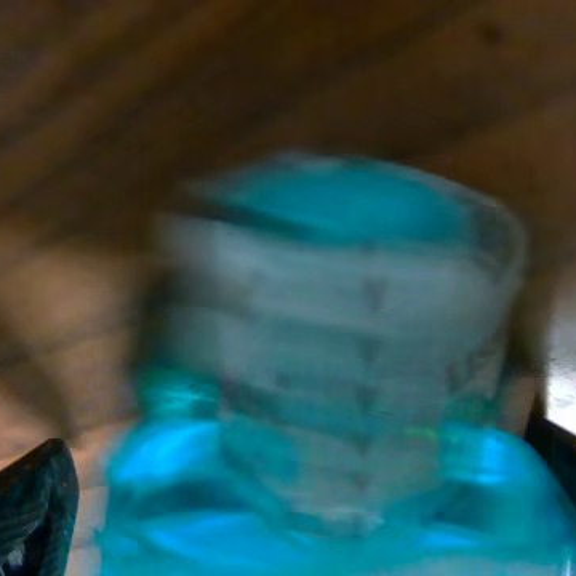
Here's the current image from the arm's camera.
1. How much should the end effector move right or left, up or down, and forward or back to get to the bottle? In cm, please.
0.5 centimetres right, 1.2 centimetres up, 1.0 centimetres back
